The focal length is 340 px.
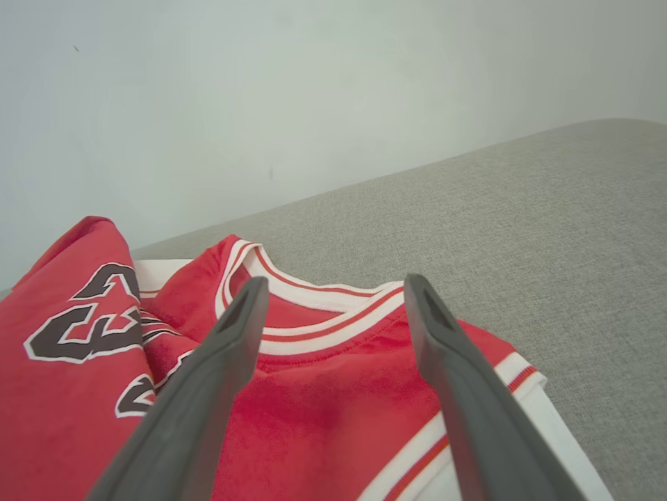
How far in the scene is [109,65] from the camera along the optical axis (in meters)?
0.50

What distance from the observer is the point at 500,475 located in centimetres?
5.2

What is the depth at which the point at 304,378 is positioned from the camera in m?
0.16

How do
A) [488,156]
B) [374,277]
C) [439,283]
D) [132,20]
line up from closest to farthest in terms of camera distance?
[439,283]
[374,277]
[488,156]
[132,20]

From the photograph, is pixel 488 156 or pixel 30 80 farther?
pixel 30 80

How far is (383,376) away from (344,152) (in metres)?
0.45

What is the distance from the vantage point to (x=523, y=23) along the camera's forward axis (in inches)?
18.01

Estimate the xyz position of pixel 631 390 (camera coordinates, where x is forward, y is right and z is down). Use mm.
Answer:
(127, 124, 58)

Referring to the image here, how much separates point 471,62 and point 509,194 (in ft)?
1.00

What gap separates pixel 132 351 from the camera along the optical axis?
18.9 cm

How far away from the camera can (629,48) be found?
1.512 feet

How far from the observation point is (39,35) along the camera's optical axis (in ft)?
1.58

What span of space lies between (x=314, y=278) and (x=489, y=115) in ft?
1.40

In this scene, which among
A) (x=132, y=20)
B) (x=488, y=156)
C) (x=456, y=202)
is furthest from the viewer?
(x=132, y=20)

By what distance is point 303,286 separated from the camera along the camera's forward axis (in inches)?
9.50

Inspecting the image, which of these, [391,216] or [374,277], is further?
[391,216]

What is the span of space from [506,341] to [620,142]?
285mm

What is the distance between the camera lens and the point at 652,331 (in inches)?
5.66

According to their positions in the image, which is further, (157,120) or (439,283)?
(157,120)

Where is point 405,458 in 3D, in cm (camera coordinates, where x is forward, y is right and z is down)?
(12.5, 2.8, 8.2)

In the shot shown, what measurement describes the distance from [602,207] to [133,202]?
0.65m

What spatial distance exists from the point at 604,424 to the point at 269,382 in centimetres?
14.4

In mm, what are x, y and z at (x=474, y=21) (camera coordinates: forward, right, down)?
(460, 190, -307)
